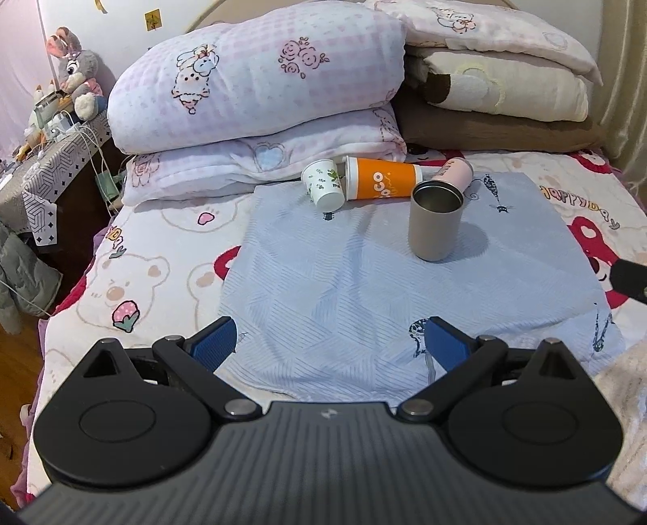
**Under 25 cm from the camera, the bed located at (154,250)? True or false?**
false

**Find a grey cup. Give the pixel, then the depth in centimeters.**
(436,220), 38.1 cm

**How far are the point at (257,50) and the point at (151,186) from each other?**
36.4 cm

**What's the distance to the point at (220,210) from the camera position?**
61.8 cm

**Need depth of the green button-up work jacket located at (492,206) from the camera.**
green button-up work jacket not visible

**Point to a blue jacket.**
not in this picture

